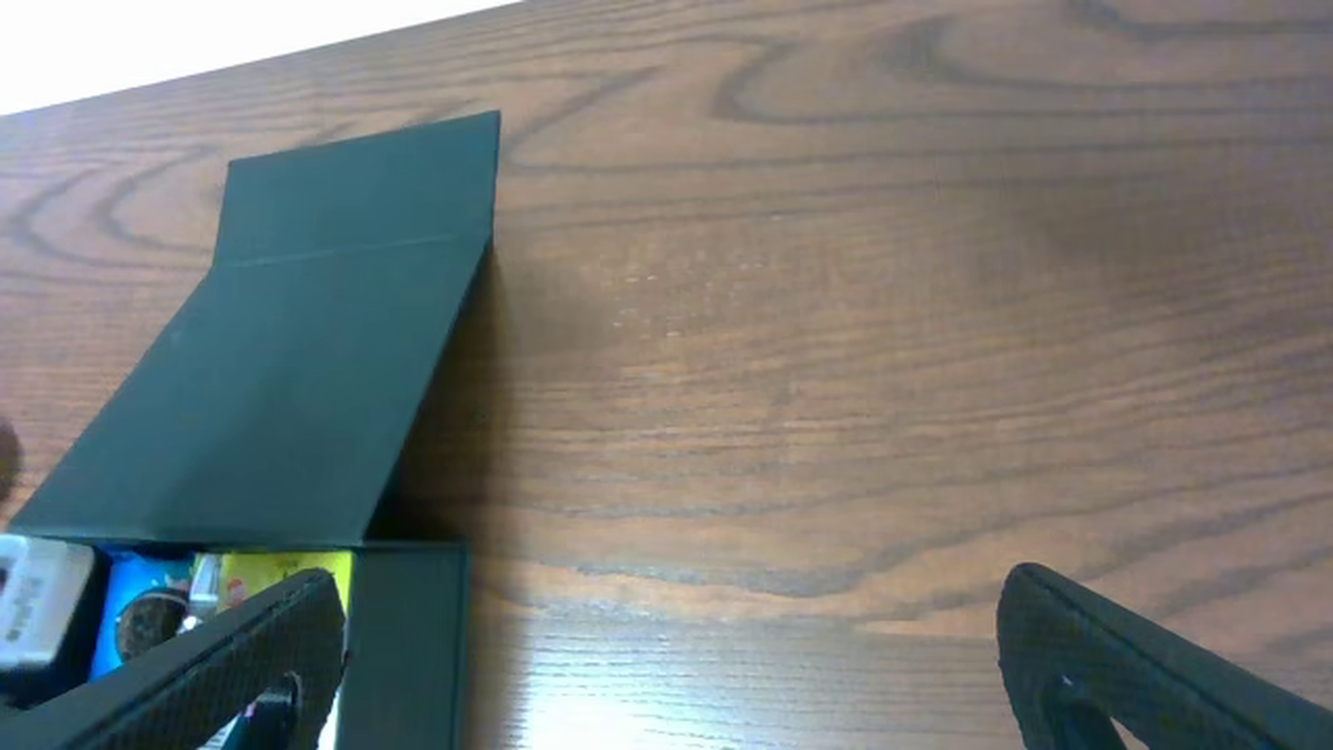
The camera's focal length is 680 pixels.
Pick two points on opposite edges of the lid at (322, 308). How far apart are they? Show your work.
Physical span: about 26.0 cm
Endpoints: (179, 542), (436, 123)
Span in pixels = sqrt((436 - 179)^2 + (542 - 123)^2) = 492 px
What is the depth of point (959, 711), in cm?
26.3
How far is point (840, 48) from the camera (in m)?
0.340
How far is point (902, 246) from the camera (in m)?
0.309
